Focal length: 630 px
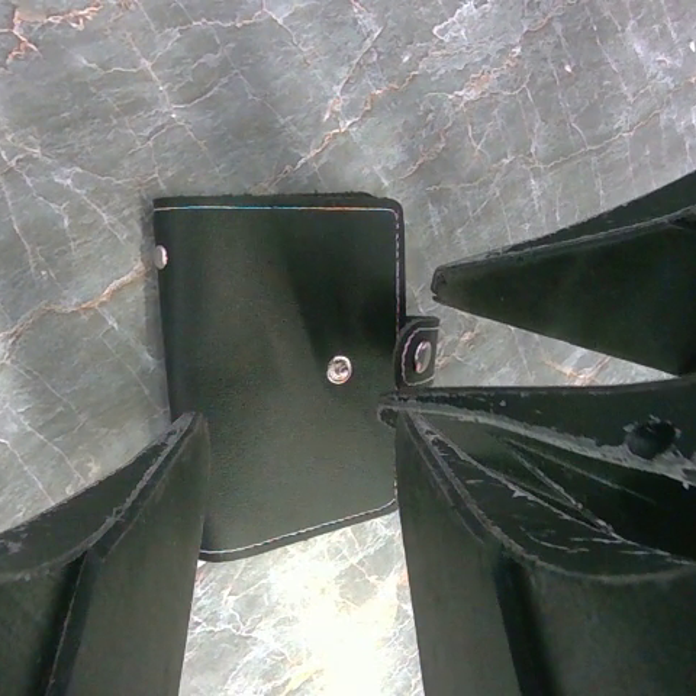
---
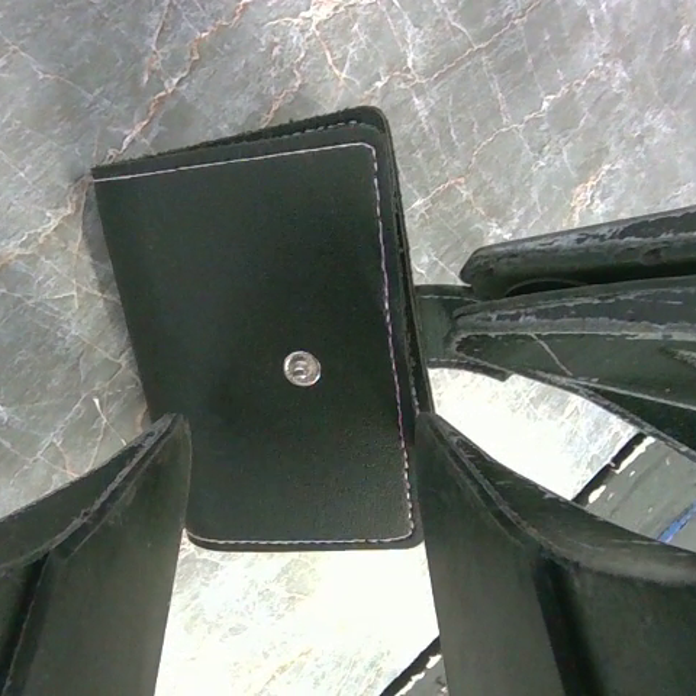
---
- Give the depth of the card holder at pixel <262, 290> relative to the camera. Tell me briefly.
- Depth: 141 mm.
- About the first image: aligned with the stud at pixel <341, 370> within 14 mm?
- no
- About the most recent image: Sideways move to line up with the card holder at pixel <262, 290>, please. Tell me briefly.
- Just about 8 mm to the left.
